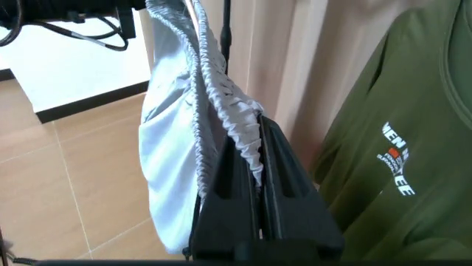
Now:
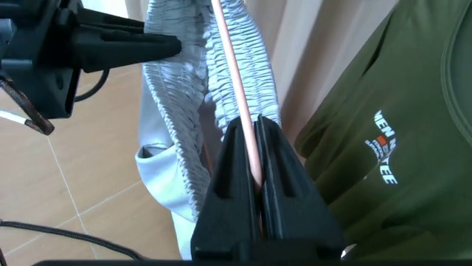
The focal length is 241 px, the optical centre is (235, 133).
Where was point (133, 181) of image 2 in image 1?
[146, 216]
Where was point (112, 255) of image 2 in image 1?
out of view
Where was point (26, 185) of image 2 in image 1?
[43, 220]
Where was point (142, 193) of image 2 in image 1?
[153, 230]
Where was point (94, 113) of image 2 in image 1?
[113, 149]
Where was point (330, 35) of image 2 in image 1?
[335, 61]
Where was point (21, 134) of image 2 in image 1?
[44, 170]
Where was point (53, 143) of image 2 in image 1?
[71, 179]
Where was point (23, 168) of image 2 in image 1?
[42, 203]
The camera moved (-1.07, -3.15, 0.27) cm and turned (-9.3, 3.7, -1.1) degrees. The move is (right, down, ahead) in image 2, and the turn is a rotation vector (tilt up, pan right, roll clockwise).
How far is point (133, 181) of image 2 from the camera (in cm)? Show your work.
In image 1: (146, 216)
Lens distortion: small
Corrected for the turn = (146, 216) rotated by (9.3, -3.7, 1.1) degrees = (131, 174)
Disparity in y = 174 - 181 = -7 px, too small to triangulate
Estimated depth ≈ 114.4 cm
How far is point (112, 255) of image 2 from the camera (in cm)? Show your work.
In image 1: out of view, so can't triangulate
Estimated depth ≈ 94.7 cm
